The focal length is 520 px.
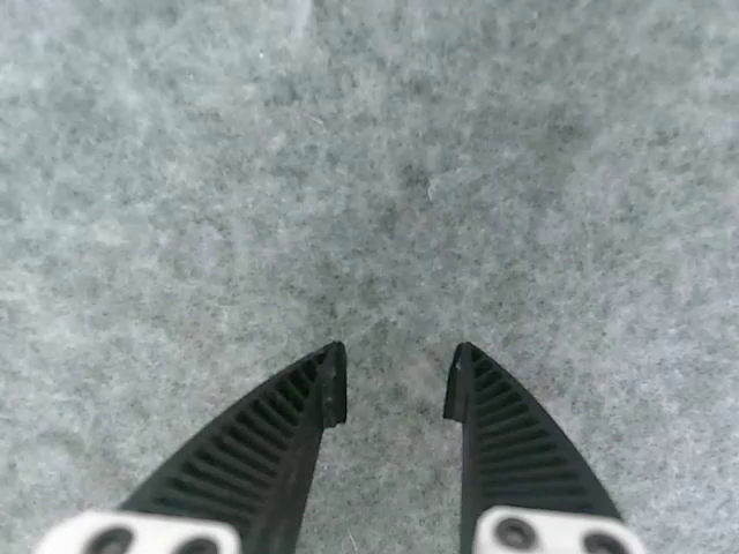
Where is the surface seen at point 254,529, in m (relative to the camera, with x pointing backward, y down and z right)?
(-0.076, 0.037, -0.019)

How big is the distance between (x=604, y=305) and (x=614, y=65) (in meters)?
0.058

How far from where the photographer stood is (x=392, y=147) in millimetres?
123

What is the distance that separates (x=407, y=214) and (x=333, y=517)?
8.2cm

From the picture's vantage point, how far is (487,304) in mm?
131

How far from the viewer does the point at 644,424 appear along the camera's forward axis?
0.141 m

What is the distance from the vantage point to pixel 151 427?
0.132 meters

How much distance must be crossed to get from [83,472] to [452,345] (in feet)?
0.328

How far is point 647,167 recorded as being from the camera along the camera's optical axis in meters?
0.127

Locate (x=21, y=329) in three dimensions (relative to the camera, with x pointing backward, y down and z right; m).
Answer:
(-0.127, 0.013, -0.088)

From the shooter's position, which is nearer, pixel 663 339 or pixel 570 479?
pixel 570 479

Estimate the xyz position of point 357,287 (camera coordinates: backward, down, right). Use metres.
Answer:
(-0.128, 0.003, -0.006)

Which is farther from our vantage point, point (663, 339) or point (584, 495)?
point (663, 339)

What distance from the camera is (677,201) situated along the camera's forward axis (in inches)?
5.10

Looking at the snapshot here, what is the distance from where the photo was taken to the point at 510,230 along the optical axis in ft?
0.420

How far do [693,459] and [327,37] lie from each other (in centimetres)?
14.5

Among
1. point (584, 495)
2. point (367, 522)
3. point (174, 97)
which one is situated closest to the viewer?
point (584, 495)

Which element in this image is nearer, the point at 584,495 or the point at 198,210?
the point at 584,495

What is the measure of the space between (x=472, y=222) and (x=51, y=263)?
101 millimetres

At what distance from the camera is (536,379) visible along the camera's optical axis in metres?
0.137

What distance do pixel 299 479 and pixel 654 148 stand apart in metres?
0.110

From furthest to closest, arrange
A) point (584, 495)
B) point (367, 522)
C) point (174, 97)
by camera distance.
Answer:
point (367, 522) > point (174, 97) > point (584, 495)

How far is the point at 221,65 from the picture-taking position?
0.117m
